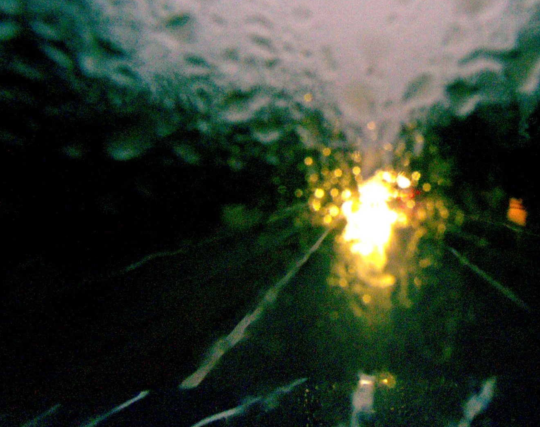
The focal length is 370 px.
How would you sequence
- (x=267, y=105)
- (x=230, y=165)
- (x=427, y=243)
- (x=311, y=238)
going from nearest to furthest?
(x=427, y=243) < (x=311, y=238) < (x=230, y=165) < (x=267, y=105)

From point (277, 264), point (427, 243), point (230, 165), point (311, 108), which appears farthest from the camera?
point (311, 108)

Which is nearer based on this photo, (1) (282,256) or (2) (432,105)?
(1) (282,256)

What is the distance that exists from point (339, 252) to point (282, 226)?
8373 millimetres

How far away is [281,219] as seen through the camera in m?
22.7

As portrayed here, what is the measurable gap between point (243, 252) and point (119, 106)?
23.4 feet

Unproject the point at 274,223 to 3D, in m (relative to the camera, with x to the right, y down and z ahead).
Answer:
(0.27, 0.51, 20.21)

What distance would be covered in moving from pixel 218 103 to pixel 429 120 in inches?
1577

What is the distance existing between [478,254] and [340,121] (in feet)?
195

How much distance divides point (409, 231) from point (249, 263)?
611 cm

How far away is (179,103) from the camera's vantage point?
78.2m

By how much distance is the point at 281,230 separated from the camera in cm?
1640

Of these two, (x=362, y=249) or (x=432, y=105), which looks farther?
(x=432, y=105)

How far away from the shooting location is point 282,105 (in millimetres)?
68808

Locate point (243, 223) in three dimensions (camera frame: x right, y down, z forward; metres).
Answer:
(-1.41, 0.57, 22.14)

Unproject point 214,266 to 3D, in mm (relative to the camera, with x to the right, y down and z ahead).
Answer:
(-1231, 1226, 9492)

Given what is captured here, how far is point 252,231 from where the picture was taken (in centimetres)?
1693

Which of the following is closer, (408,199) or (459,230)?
(459,230)

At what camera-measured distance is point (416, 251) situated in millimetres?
8774

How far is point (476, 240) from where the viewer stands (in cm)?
983

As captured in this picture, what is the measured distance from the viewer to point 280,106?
6875 cm

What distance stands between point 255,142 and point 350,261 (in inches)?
879

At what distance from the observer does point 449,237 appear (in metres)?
10.5
